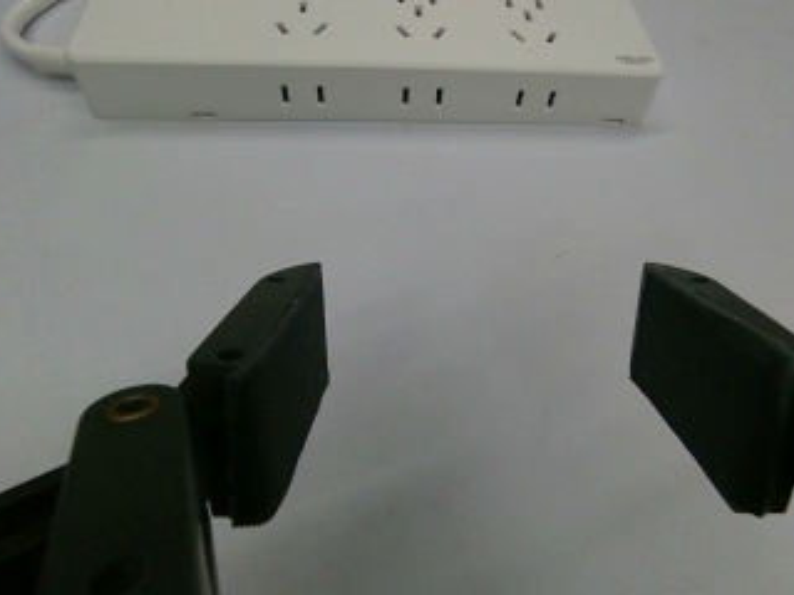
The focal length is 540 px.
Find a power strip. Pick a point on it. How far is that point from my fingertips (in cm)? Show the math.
Where the fingertips would meet: pixel (494, 307), depth ≈ 11.2 cm
Power strip: pixel (418, 60), depth ≈ 19.2 cm
Ahead = object depth − fingertip depth = 19.2 − 11.2 = 8.0 cm
Right of the fingertips ≈ -2.0 cm
Down from the fingertips ≈ -8.7 cm
Straight-line distance = √(ahead² + right² + down²) = √(8.0² + (-2.0)² + (-8.7)²) = 12.0 cm
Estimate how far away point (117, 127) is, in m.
0.193
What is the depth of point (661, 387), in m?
0.098
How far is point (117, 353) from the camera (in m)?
0.148
